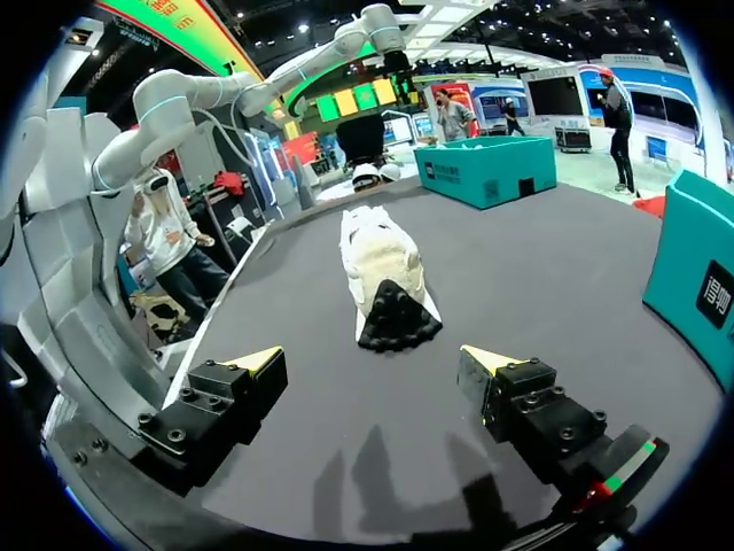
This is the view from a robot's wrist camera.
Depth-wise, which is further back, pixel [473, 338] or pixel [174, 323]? pixel [174, 323]
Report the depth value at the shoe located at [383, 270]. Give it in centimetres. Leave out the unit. 20.5
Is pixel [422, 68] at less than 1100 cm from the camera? yes
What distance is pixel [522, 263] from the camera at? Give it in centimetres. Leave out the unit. 29.8
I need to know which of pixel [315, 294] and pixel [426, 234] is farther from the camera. pixel [426, 234]
